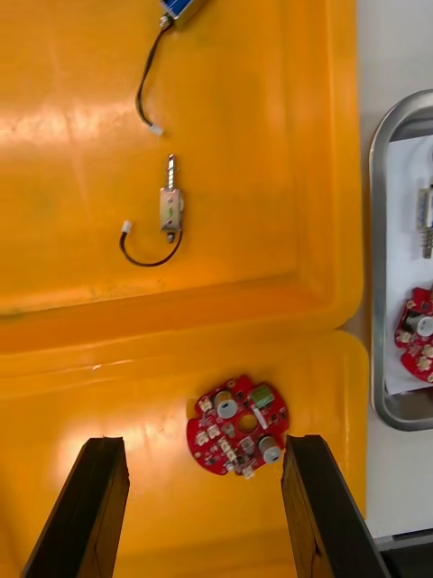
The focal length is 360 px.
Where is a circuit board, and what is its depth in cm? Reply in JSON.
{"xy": [241, 426], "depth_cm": 30.9}
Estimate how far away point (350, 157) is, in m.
0.194
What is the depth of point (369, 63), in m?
0.241
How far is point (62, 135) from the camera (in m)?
0.242
